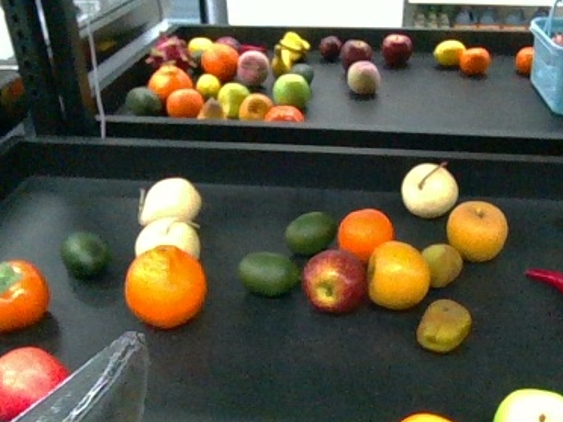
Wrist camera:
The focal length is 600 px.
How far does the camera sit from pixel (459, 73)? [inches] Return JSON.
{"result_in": 67.3}
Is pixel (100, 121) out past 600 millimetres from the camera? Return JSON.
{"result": true}
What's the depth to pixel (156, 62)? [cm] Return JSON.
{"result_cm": 163.5}
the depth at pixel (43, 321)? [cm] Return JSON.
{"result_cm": 78.3}
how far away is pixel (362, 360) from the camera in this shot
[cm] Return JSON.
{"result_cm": 69.1}
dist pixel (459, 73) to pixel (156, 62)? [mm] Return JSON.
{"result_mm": 844}
